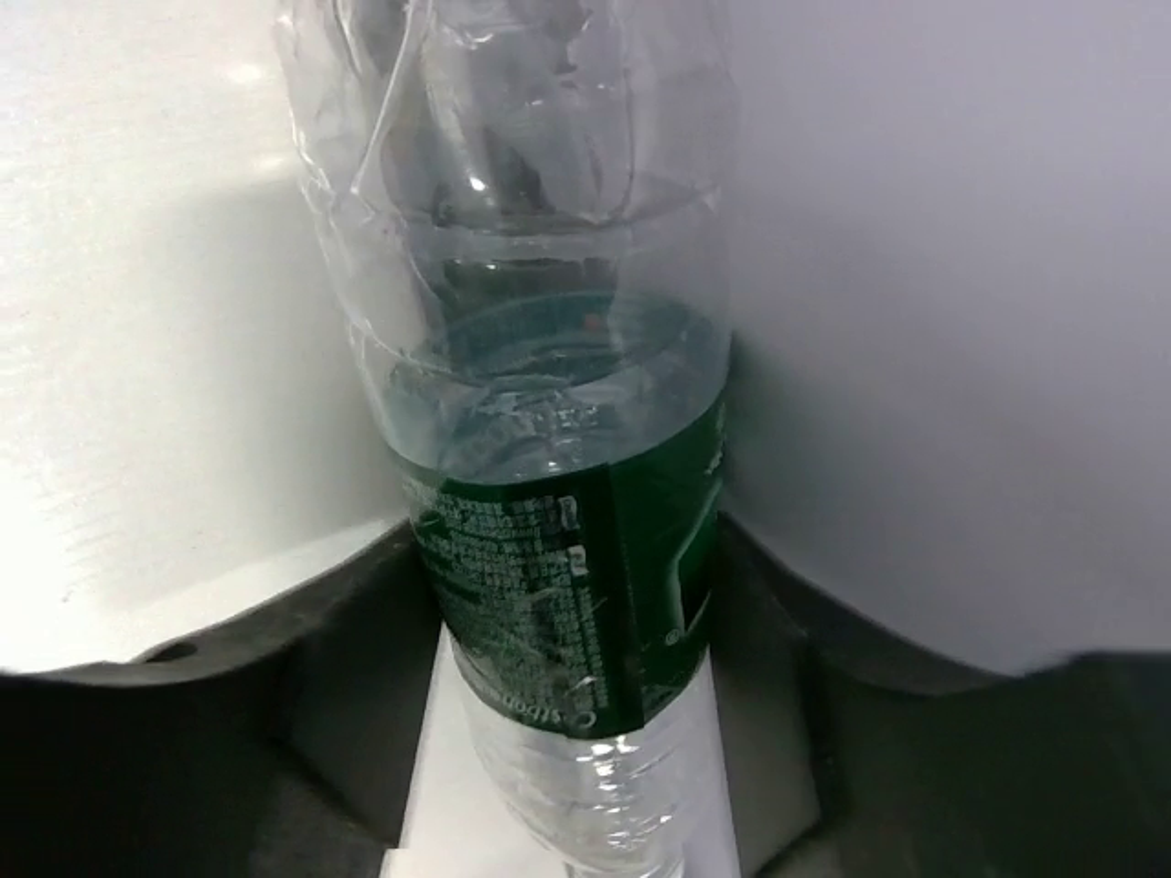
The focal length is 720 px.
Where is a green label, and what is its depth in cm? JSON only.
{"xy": [571, 580], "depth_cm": 10.9}
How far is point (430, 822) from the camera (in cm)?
19.3
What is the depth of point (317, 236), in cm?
11.8
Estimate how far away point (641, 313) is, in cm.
10.5
